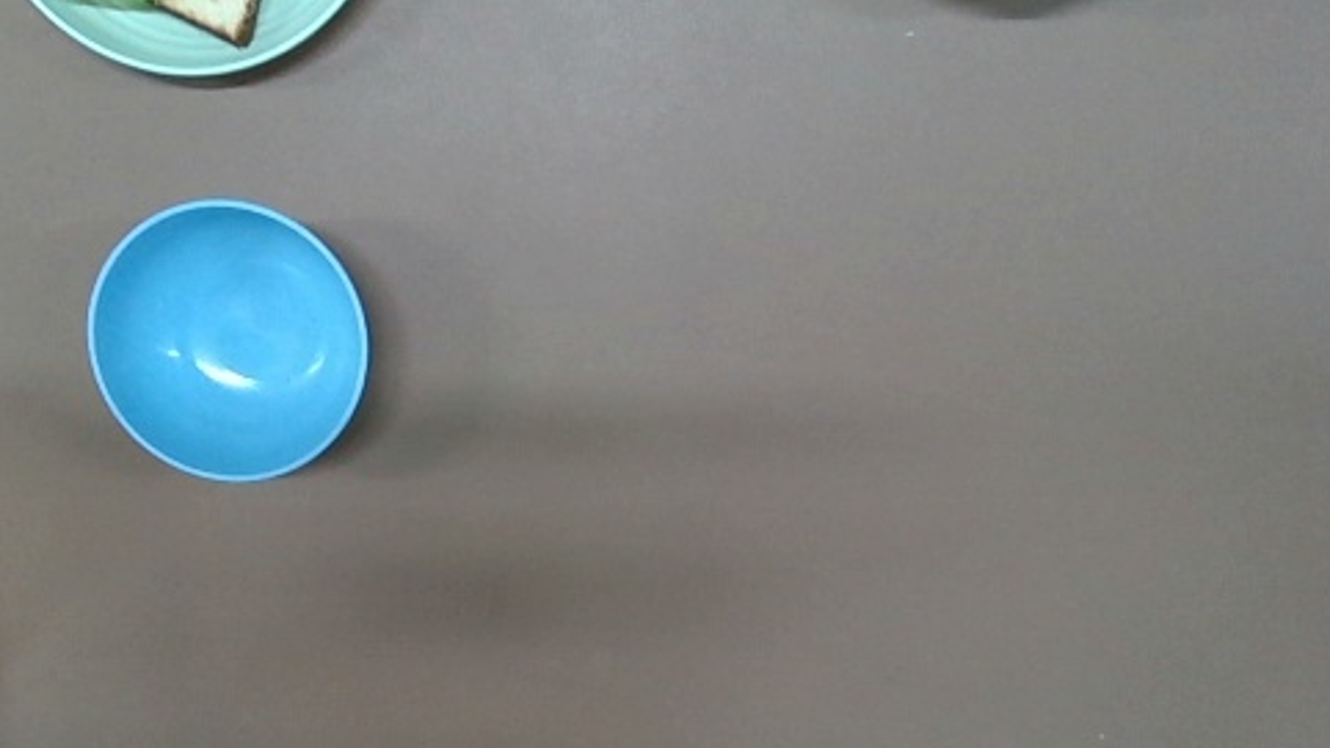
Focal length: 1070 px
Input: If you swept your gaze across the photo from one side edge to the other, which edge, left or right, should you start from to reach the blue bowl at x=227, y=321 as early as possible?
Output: left
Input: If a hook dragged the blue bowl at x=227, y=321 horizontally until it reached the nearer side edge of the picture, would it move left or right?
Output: left
